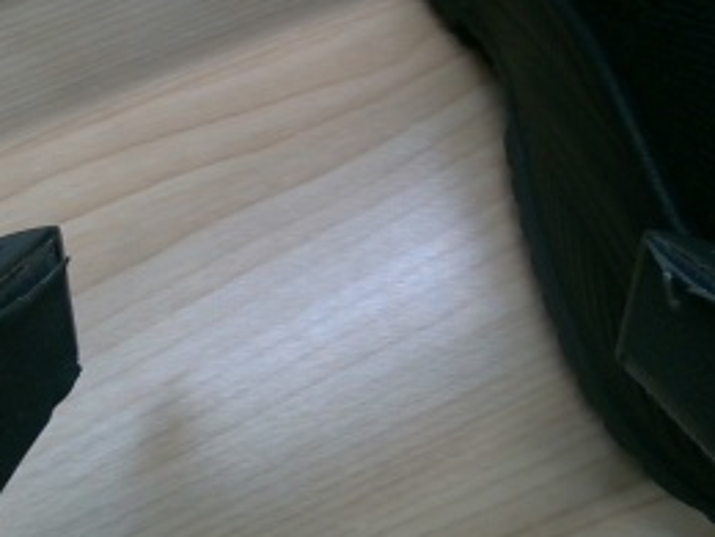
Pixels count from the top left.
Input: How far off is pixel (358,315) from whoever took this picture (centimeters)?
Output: ~13.2 cm
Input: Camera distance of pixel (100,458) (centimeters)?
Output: ~11.6 cm
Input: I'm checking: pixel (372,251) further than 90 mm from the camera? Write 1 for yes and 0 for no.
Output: 1
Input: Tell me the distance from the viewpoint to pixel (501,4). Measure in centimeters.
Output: ~14.1 cm
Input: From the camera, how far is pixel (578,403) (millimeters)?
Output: ~127 mm
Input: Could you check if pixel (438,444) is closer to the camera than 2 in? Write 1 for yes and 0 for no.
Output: 0
